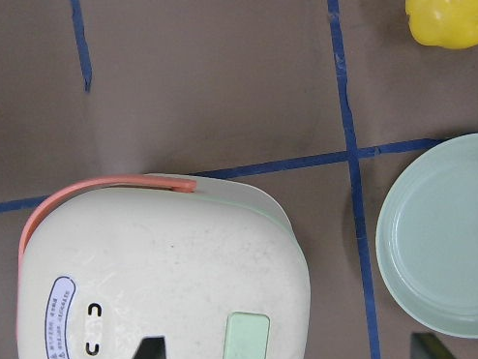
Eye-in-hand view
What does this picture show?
A white rounded appliance-like object with a pinkish-orange handle sits on a brown surface marked with blue lines, with a round pale plate to the right and part of a yellow object in the top right corner.

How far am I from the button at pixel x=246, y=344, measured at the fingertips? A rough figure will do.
125 mm

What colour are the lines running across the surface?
Dark blue

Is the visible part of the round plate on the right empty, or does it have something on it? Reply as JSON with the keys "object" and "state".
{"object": "plate", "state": "empty"}

